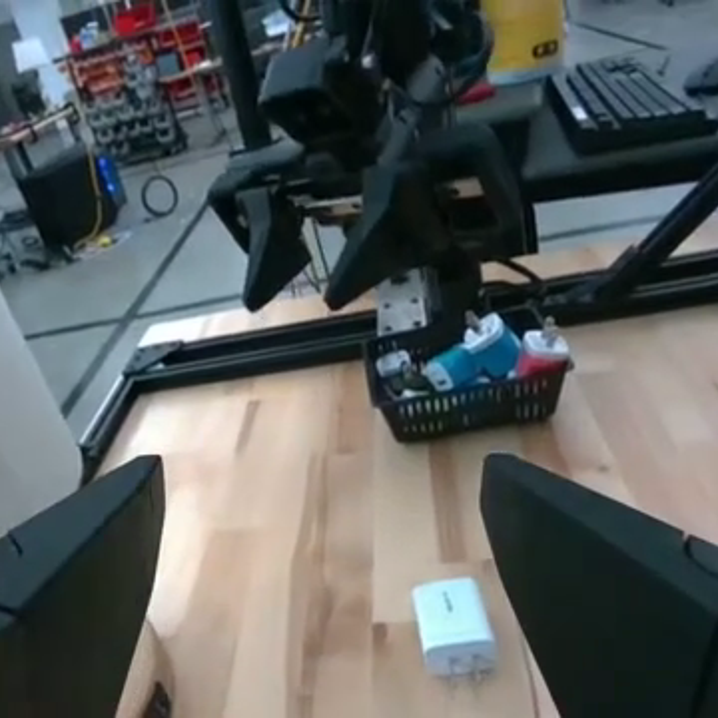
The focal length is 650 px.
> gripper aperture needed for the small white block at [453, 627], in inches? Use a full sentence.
The true width of the small white block at [453, 627] is 1.6 in.
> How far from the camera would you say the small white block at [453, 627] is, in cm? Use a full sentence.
The small white block at [453, 627] appears at a camera distance of 35.3 cm.
